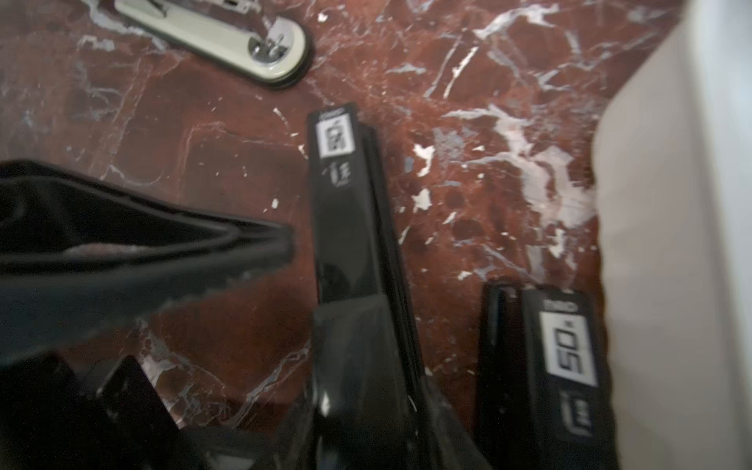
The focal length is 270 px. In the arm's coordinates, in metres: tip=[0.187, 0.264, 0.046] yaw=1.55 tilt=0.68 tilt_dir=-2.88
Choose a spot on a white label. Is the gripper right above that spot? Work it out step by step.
White label: at (337, 137)
Spot straight below the gripper: (363, 388)
Gap right in the image: about -0.011 m
Gap up in the image: about 0.091 m
Image right, in the arm's axes = (cos(yaw), sin(yaw)) = (cos(1.55), sin(1.55)) = (0.021, 1.000)
Image up, in the arm's axes = (-sin(yaw), cos(yaw)) = (-1.000, 0.021)
Move = gap right * image right + gap up * image up = -0.011 * (0.021, 1.000) + 0.091 * (-1.000, 0.021) = (-0.091, -0.009) m
Target = tip + move = (0.187, 0.264) + (-0.091, -0.009) = (0.096, 0.255) m
Distance to move = sqrt((-0.091)^2 + (-0.009)^2) = 0.091 m
Lined up (within 0.02 m)? 0.091 >= 0.02, so no
